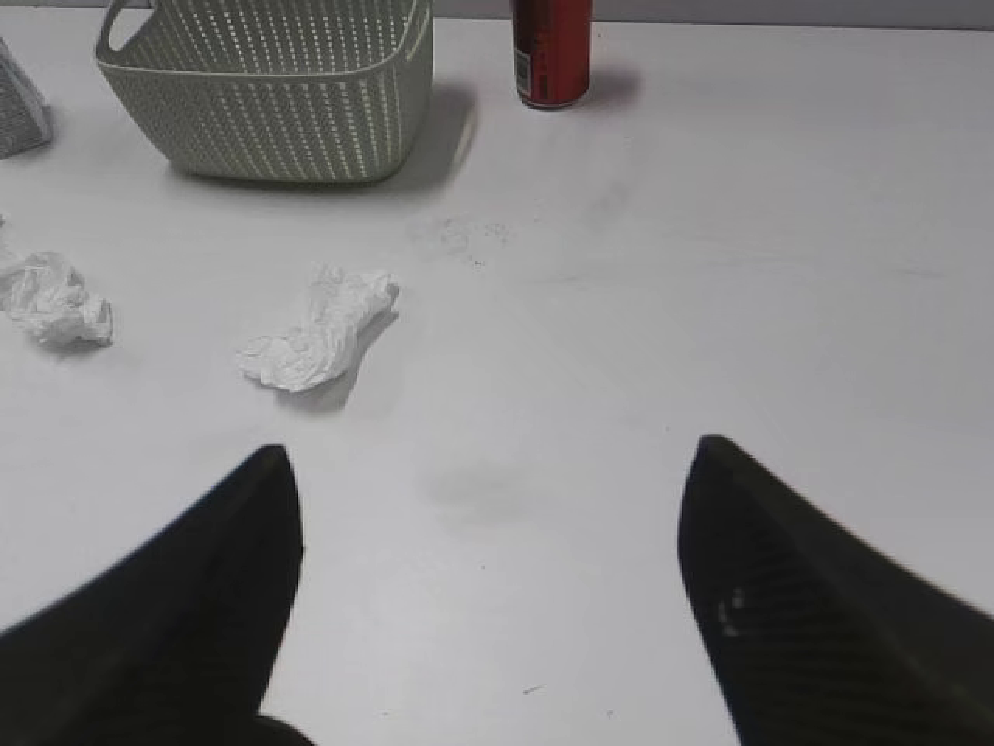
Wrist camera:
the basket at (274, 94) left-right offset from the gripper axis:
left by 12.1 centimetres
forward distance from the gripper tips along the tool axis to the basket at (274, 94):
37.3 centimetres
the basket at (274, 94) up/down offset (gripper frame):
up by 2.1 centimetres
